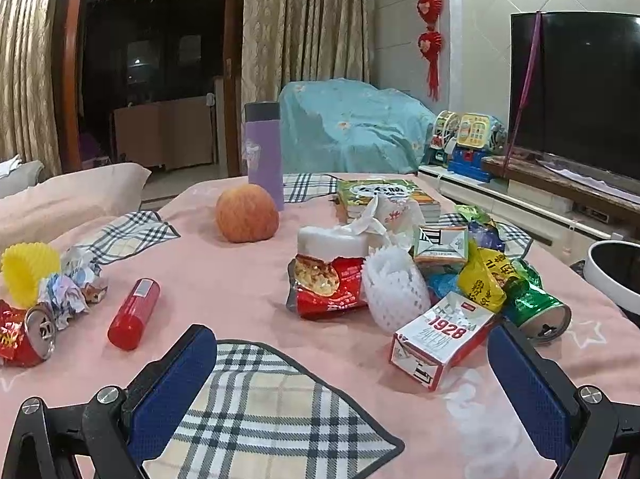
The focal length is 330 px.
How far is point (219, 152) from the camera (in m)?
3.48
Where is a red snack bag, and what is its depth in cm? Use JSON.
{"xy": [326, 287], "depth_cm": 30.1}
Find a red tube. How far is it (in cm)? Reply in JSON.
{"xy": [134, 313], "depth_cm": 24.6}
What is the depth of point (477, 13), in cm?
158.9
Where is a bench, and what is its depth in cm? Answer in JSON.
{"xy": [260, 303], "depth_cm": 31.8}
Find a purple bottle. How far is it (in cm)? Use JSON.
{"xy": [263, 154], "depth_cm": 52.8}
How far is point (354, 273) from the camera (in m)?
0.32
